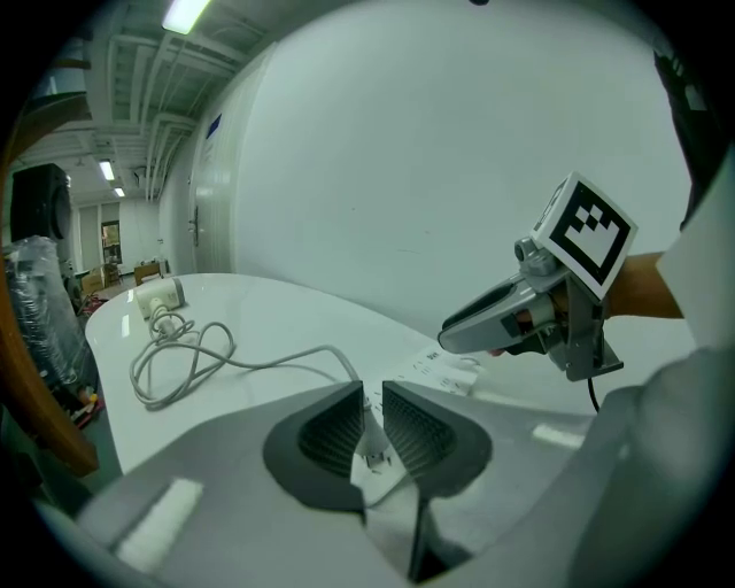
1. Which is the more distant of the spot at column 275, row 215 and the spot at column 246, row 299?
The spot at column 275, row 215
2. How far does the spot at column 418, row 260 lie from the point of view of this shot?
38.2 cm
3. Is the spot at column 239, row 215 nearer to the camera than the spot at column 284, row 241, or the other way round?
The spot at column 284, row 241
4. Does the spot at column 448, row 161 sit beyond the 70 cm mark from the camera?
Nope
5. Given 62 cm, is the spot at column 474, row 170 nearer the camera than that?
Yep
